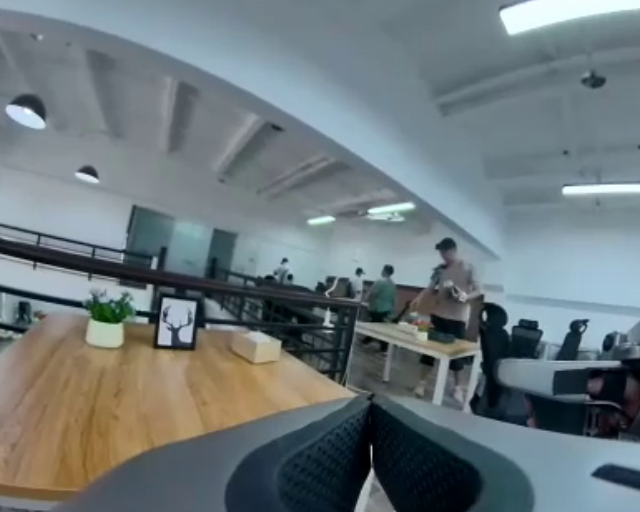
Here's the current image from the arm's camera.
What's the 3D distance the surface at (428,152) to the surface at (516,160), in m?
1.96

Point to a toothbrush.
not in frame

